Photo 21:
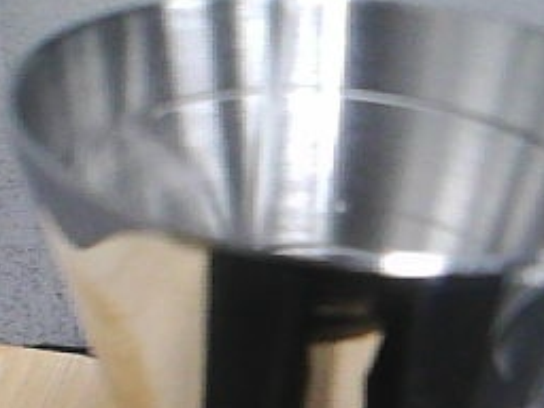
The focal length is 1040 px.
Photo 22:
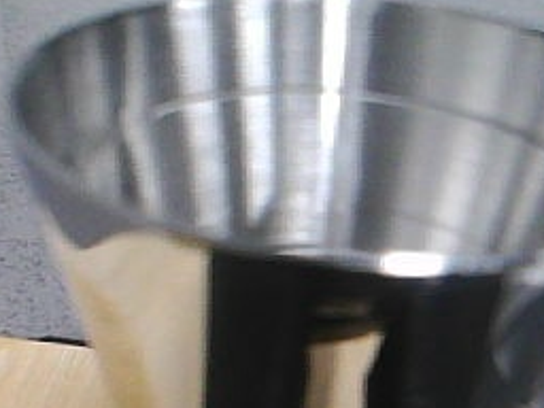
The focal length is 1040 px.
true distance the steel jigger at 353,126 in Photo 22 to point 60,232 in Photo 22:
6 cm
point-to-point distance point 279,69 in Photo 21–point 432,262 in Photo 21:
7 cm
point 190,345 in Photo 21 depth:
7 cm
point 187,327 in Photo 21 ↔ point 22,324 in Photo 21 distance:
32 cm
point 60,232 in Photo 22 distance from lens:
7 cm
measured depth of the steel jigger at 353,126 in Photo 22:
13 cm
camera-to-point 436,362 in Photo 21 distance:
6 cm
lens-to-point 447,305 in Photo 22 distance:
6 cm
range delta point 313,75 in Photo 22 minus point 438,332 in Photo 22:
6 cm
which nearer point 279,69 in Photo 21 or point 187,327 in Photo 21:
point 187,327 in Photo 21
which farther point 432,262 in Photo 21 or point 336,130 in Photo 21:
point 336,130 in Photo 21
